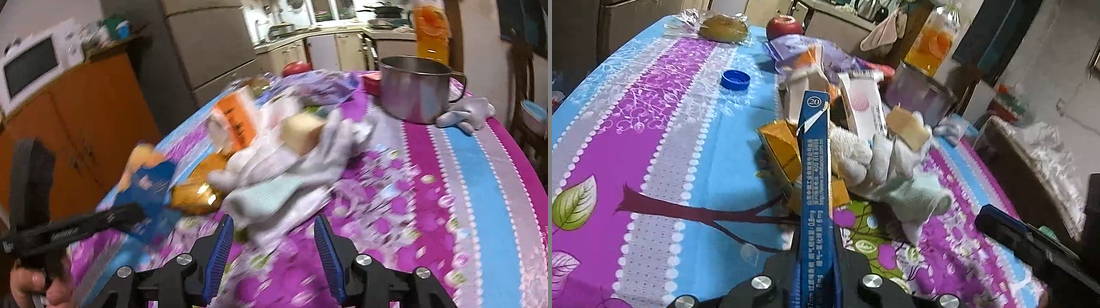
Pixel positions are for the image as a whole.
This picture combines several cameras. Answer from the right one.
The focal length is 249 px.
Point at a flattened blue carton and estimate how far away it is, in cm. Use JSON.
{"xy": [814, 199], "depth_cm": 10.1}
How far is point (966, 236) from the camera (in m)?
0.27
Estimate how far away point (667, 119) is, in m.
0.21
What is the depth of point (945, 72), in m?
1.52
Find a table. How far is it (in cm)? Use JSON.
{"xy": [613, 159], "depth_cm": 15.5}
